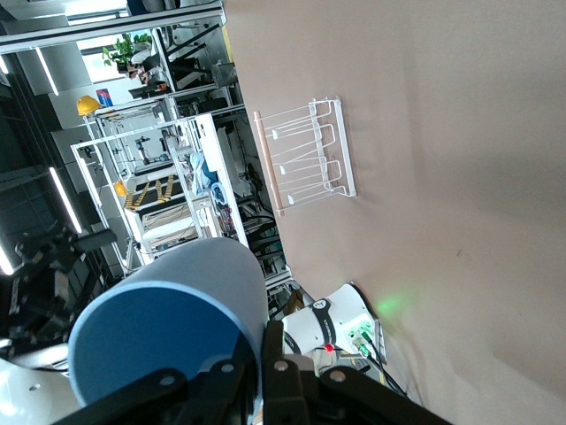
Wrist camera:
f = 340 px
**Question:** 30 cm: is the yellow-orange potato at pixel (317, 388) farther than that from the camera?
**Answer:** I don't see a yellow-orange potato.

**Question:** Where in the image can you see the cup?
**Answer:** (168, 332)

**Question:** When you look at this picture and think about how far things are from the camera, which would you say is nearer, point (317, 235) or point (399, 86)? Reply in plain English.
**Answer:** Measured from the camera, the closer of point (317, 235) and point (399, 86) is point (399, 86).

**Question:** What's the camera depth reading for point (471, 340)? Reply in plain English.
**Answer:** From the lens, point (471, 340) is about 61.2 cm away.

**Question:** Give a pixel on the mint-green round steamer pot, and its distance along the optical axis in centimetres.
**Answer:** I don't see any mint-green round steamer pot in this image.

